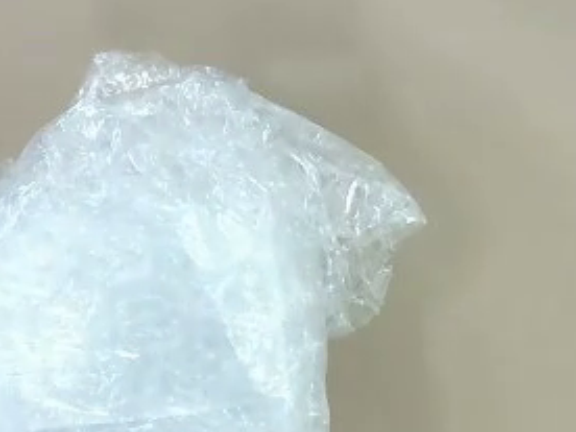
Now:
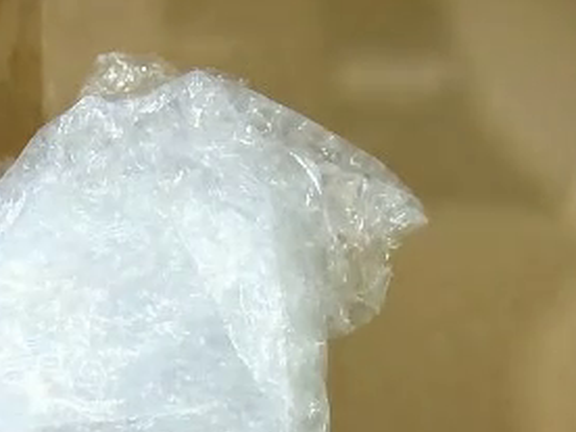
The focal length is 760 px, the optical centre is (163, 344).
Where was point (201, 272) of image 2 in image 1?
moved
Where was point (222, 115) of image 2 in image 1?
moved
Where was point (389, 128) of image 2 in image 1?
out of view
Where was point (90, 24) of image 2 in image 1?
out of view
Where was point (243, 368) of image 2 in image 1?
moved
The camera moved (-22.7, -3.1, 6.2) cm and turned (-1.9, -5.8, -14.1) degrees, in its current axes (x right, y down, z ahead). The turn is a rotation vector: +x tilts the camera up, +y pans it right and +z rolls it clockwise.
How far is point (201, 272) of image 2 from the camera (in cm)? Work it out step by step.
In image 1: it moved, so can't triangulate
Depth ≈ 9.5 cm
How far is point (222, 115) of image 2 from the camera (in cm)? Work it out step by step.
In image 1: it moved, so can't triangulate
Depth ≈ 9.4 cm
